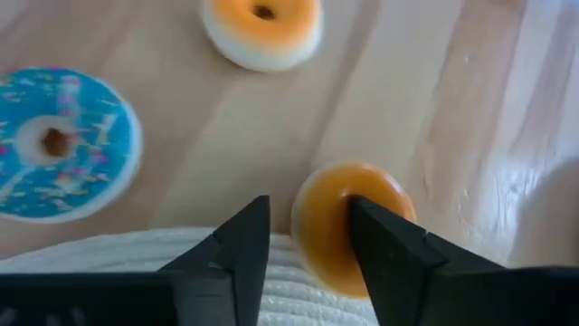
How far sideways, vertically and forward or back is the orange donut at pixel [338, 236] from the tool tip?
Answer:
right by 0.7 cm; down by 0.5 cm; back by 0.9 cm
